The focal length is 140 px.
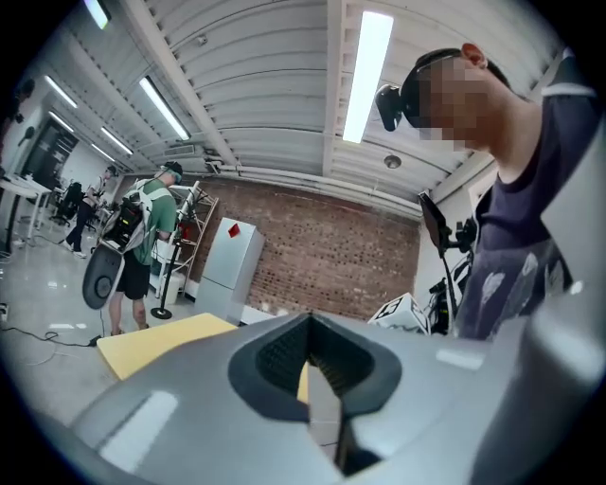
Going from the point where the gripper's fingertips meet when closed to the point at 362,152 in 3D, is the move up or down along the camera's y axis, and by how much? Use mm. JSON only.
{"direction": "up", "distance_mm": 1349}

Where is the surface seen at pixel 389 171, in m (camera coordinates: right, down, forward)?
(1.296, -1.115, 1.934)

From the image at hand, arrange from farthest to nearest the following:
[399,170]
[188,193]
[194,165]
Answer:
1. [194,165]
2. [188,193]
3. [399,170]

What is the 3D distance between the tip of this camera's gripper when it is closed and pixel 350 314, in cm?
224.4

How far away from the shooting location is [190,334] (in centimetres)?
43.1

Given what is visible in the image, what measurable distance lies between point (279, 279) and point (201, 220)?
200.3cm

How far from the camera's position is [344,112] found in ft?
4.198

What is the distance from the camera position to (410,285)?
2020 millimetres

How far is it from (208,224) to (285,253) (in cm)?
166.4

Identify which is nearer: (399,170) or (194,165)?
(399,170)

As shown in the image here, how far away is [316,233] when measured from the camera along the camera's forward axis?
7.587 feet

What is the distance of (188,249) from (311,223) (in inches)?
95.93

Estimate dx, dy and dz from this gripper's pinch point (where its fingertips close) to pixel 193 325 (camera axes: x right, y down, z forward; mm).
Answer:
(-536, 333, 394)

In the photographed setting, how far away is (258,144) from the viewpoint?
6.849 ft

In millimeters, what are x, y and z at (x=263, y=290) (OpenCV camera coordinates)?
(-682, 750, 2120)

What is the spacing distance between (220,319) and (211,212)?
2.437m

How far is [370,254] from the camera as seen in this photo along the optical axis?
218.7cm

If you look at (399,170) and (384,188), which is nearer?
(399,170)

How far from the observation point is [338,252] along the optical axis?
2222 millimetres

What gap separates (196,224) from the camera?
7.970ft

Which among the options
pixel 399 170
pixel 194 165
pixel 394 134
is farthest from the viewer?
pixel 194 165

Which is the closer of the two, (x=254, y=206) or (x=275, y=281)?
(x=275, y=281)

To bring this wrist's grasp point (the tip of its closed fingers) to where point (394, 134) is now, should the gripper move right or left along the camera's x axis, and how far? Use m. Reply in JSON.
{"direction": "right", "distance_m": 1.050}

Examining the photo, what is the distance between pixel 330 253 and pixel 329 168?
4.370 feet

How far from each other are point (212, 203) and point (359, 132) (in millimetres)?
2732

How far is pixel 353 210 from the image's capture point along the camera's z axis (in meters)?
2.380

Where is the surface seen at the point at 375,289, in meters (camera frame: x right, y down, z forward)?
(1.066, 0.735, 2.054)
